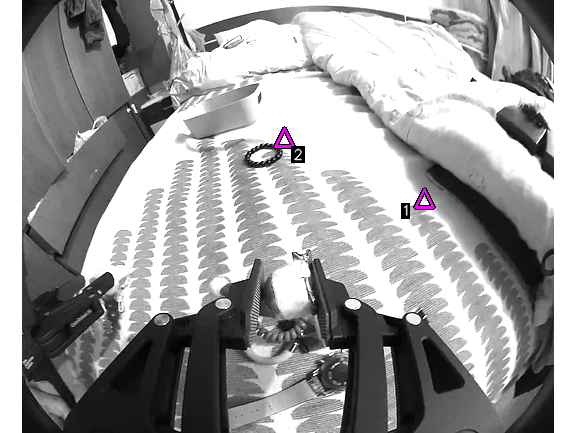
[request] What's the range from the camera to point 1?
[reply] Close to 24.0 centimetres.
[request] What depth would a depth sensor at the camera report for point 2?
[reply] Approximately 36.1 centimetres.
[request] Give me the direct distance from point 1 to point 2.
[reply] Around 25.9 centimetres.
